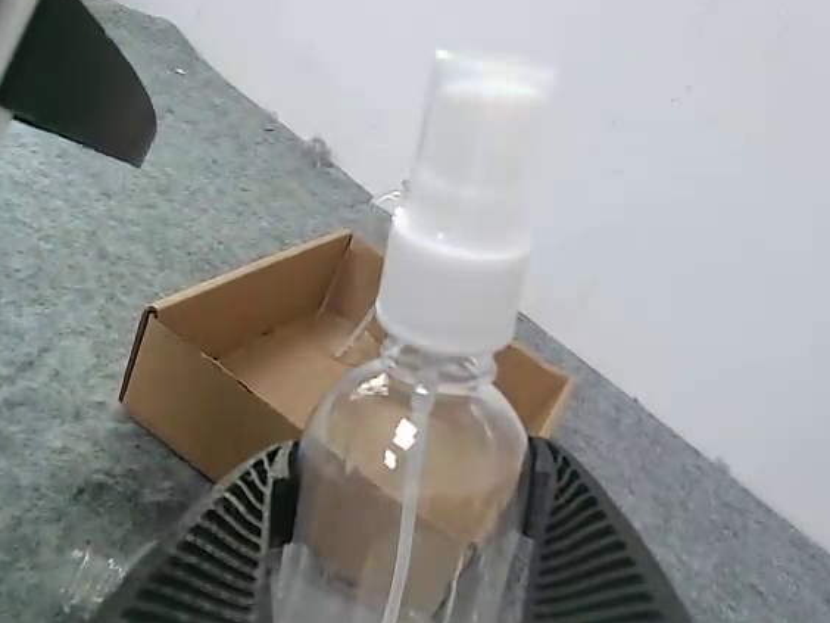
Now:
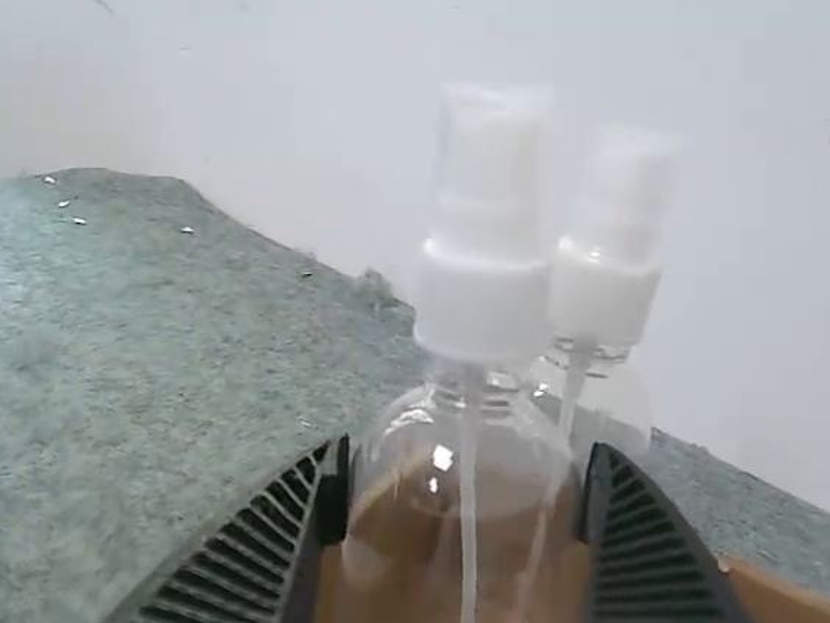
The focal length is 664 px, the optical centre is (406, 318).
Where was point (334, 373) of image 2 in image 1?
[284, 197]
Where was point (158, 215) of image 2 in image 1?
[156, 53]
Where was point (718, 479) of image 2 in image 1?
hidden
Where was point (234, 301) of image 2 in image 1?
[217, 134]
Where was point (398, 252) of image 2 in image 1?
[339, 128]
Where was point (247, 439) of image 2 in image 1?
[228, 219]
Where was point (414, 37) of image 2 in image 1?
out of view
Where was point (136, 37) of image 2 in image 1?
out of view
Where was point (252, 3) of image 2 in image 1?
out of view
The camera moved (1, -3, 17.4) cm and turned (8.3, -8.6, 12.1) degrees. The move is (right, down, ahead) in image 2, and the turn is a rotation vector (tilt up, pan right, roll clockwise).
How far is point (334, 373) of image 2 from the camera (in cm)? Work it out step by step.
Same point in image 1: (284, 197)
Lens distortion: small
Without the rotation = (284, 197) rotated by (-8.3, 8.6, -12.1) degrees = (374, 312)
Parallax in y = 312 - 373 = -61 px
Pixels from centre = 312 - 318 = -6 px
Depth = (focal length × move down - pixels from centre × move ahead) / parallax = (664 × (-3) - (-6) × 17.4) / (-61) = (-1992 - (-104.4)) / (-61) = -1887.6 / (-61) = 30.9 cm
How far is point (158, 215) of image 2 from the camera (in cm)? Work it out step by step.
Same point in image 1: (156, 53)
Lens distortion: small
Without the rotation = (156, 53) rotated by (-8.3, 8.6, -12.1) degrees = (236, 211)
Parallax in x = 236 - 158 = 78 px
Pixels from centre = 236 - 406 = -170 px
Depth = (focal length × move right - pixels from centre × move ahead) / parallax = (664 × 1 - (-170) × 17.4) / 78 = (664 - (-2958)) / 78 = 3622 / 78 = 46.4 cm
